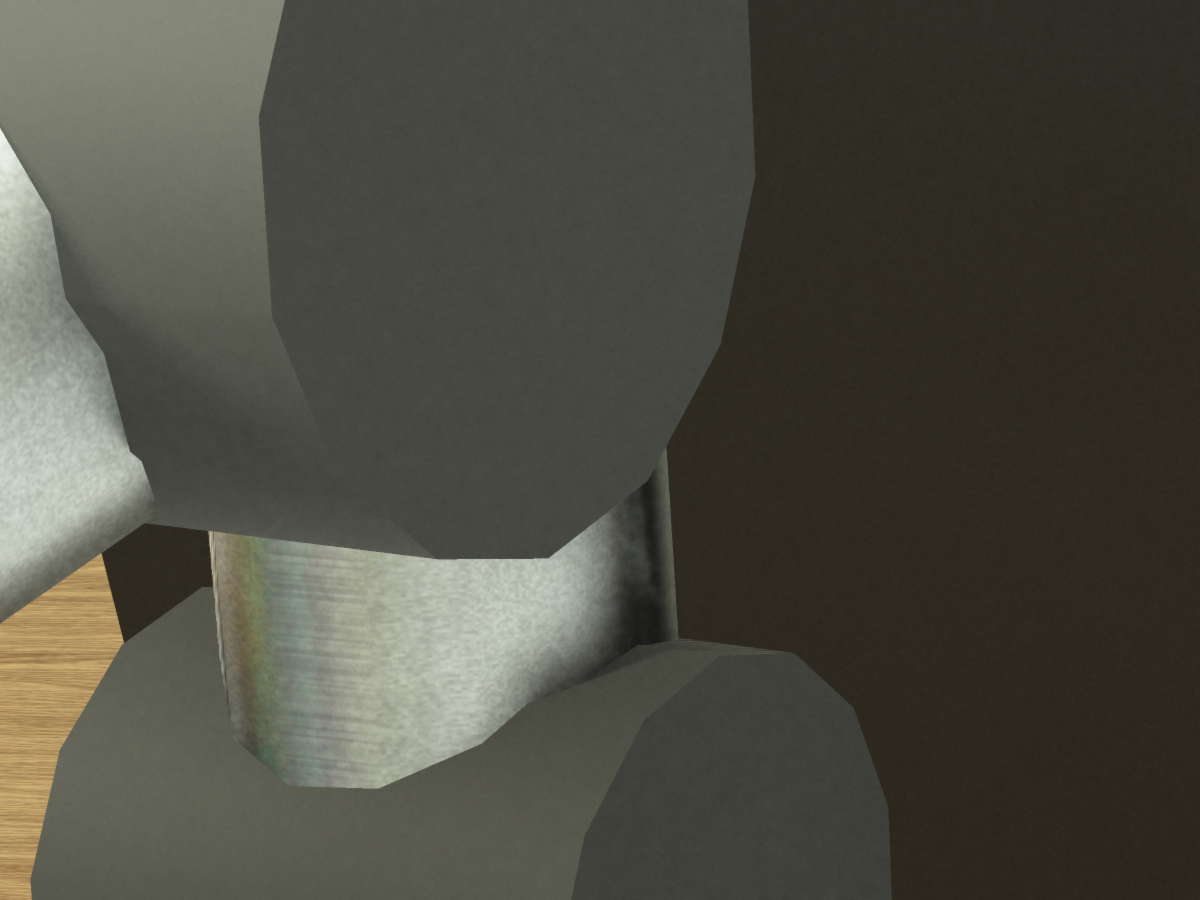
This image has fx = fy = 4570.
Of pixel (x=604, y=691) and pixel (x=284, y=233), which one is farther from the camera? pixel (x=604, y=691)
Under 85 cm from the camera, pixel (x=456, y=213)? Write 1 for yes and 0 for no. 1
Can you tell how far pixel (x=891, y=813) is from the camera in cm? 141.9 cm
